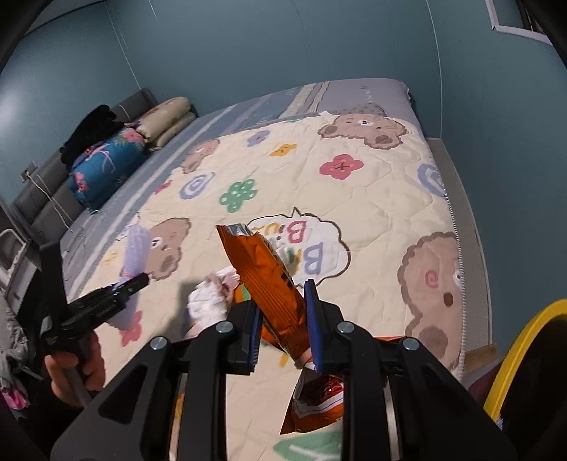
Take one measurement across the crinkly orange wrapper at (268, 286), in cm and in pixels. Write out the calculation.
True size ≈ 2.1 cm
Edges: (250, 296), (289, 275)
Apparent size = √((289 - 250)² + (296 - 275)²) = 44 px
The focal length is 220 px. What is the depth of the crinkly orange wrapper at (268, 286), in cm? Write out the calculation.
Distance from the camera = focal length × true size / apparent size = 220 × 2.1 / 44 = 10.5 cm
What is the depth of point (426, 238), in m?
0.249
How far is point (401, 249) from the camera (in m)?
0.253
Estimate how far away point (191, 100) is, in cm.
167.7
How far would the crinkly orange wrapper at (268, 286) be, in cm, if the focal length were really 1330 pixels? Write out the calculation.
Distance from the camera = focal length × true size / apparent size = 1330 × 2.1 / 44 = 63.5 cm
